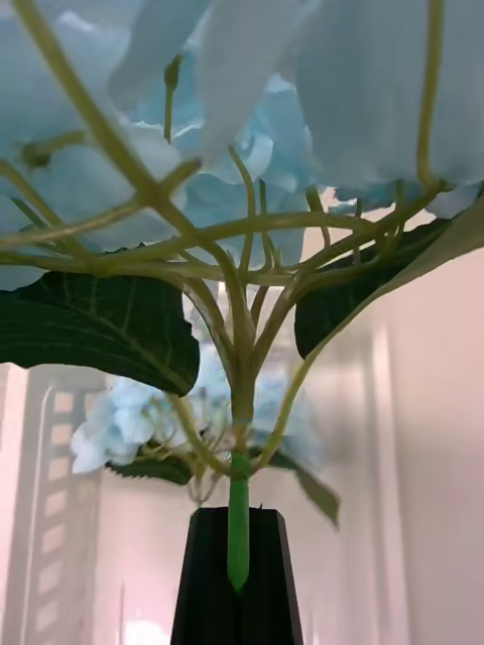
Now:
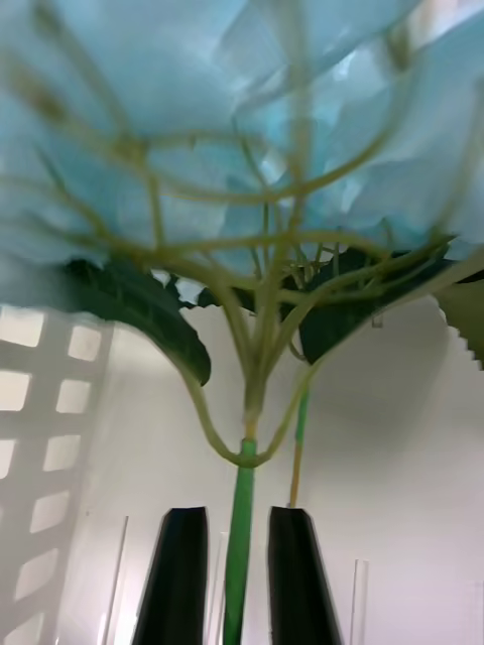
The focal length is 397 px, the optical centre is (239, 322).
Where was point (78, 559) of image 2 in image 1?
[93, 618]
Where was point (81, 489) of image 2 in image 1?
[89, 578]
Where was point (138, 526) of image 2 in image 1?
[124, 594]
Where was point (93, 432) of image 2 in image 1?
[92, 543]
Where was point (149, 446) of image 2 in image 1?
[125, 548]
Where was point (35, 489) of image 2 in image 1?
[66, 586]
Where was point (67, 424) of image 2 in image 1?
[77, 544]
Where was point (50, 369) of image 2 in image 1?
[65, 519]
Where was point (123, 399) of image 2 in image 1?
[107, 521]
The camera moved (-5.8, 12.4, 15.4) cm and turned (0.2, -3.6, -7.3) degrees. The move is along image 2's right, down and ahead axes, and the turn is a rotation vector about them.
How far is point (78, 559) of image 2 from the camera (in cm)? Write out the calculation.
Match in image 1: (93, 618)
Lens distortion: too large to triangulate
Depth by eye ≈ 17.9 cm
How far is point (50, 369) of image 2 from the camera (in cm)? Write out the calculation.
Match in image 1: (65, 519)
Lens distortion: small
Without the rotation = (65, 519) rotated by (-0.2, 3.6, 7.3) degrees = (71, 494)
Parallax in y = 494 - 369 = 125 px
Pixels from centre = 494 - 322 = 172 px
Depth = (focal length * move down - pixels from centre * move ahead) / parallax = (397 * 12.4 - 172 * 15.4) / 125 = (4922.8 - 2648.8) / 125 = 2274 / 125 = 18.2 cm
